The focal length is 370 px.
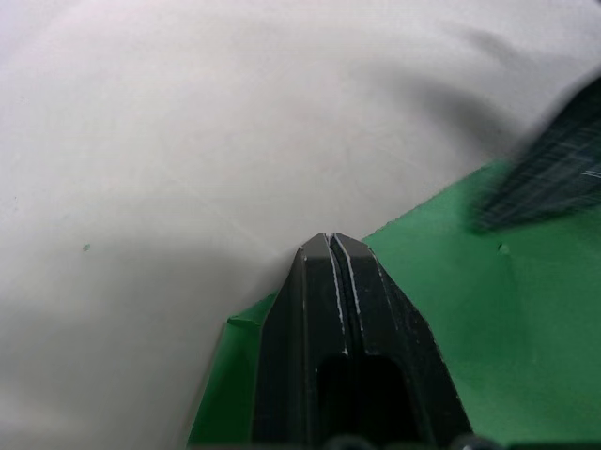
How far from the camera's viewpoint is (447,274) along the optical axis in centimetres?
10.3

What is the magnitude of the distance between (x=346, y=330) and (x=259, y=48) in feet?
0.441

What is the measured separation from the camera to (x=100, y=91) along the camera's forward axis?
0.452 ft

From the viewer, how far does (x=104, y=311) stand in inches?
3.71

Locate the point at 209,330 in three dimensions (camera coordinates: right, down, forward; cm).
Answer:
(-2.3, 2.7, 9.2)

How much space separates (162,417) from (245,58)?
132 mm

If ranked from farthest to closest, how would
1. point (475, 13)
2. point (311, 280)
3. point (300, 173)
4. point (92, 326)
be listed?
point (475, 13) → point (300, 173) → point (92, 326) → point (311, 280)

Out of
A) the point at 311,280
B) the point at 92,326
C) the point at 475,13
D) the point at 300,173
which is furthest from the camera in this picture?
the point at 475,13

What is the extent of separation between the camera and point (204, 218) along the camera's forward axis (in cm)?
11.0

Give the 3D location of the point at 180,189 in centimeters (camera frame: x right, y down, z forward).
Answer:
(-3.8, -1.1, 11.6)

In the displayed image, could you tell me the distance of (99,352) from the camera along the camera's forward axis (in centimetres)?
8.9

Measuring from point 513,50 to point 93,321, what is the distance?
20.4cm

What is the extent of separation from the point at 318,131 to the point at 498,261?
7.2 centimetres

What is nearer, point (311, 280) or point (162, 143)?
point (311, 280)

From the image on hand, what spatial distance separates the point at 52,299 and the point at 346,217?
3.29 inches

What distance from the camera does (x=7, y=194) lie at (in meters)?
0.112

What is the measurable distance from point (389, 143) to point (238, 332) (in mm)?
83

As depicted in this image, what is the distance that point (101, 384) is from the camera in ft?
0.279

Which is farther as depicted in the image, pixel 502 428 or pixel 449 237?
pixel 449 237

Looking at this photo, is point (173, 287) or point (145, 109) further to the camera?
point (145, 109)

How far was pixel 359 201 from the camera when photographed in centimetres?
11.7

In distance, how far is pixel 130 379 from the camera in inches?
3.37

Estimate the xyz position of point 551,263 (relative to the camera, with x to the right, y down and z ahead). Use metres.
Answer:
(0.071, 0.011, 0.104)
